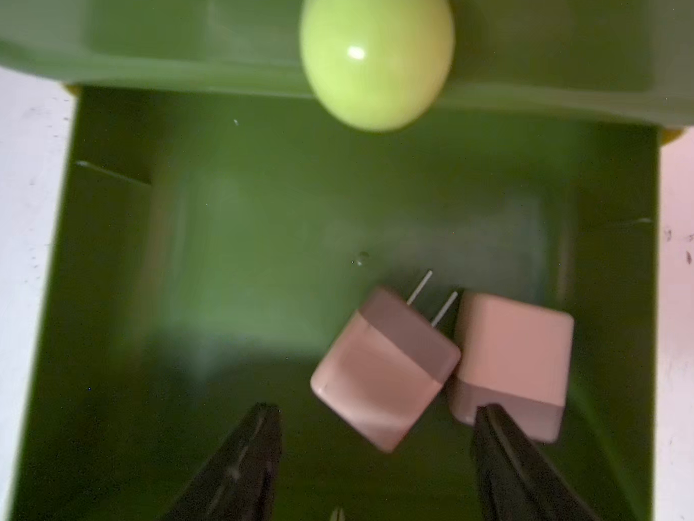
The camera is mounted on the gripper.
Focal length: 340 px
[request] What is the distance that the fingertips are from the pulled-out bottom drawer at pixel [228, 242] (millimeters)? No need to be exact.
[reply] 103
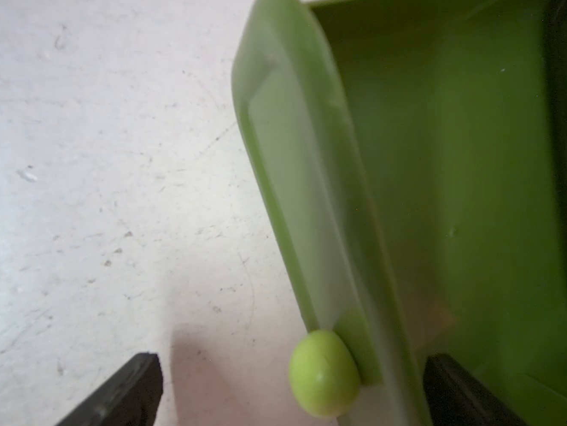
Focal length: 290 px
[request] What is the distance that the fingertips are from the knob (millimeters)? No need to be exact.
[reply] 9
